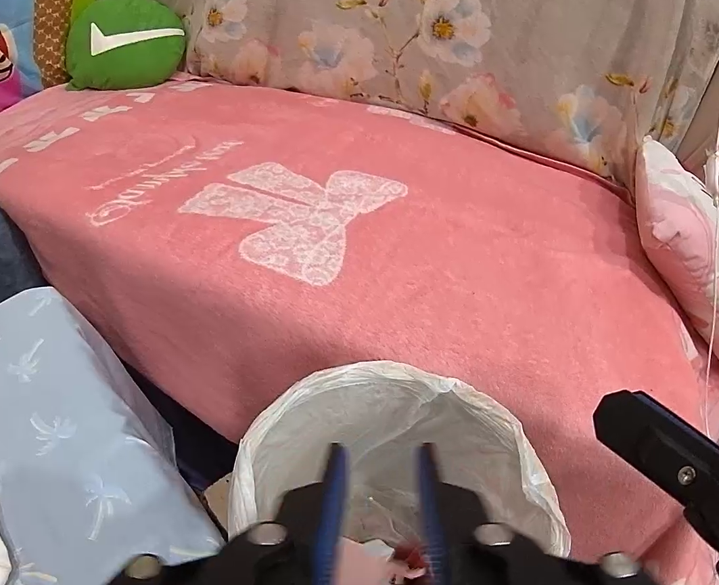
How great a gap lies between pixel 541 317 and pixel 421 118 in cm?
63.2

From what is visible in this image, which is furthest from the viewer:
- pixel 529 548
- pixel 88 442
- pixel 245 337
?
pixel 245 337

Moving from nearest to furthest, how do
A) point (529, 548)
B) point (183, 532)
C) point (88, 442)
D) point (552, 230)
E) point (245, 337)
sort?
1. point (529, 548)
2. point (183, 532)
3. point (88, 442)
4. point (245, 337)
5. point (552, 230)

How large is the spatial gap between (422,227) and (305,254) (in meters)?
0.163

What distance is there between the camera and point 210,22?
2.847ft

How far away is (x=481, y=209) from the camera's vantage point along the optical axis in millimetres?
577

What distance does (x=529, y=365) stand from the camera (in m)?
0.359

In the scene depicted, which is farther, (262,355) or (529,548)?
(262,355)

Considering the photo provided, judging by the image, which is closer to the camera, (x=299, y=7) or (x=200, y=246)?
(x=200, y=246)

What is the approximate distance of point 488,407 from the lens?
1.080 ft

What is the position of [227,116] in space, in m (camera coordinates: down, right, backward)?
(-0.342, -0.253, -0.723)

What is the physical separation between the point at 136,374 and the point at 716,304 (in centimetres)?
87.0

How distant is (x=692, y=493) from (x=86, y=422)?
0.381m

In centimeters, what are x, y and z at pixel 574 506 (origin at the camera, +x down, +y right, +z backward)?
(21.3, 22.0, -34.3)

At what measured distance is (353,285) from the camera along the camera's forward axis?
399mm

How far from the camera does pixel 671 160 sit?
0.598 metres

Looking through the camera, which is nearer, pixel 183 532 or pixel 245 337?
pixel 183 532

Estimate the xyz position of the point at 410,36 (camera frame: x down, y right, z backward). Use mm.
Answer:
(-552, 99, -767)

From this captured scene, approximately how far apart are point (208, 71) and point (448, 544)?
1.218m

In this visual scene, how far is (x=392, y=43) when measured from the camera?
793mm

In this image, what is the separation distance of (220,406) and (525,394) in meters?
0.339

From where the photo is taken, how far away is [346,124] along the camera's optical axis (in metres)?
0.756

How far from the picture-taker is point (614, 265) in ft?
1.749
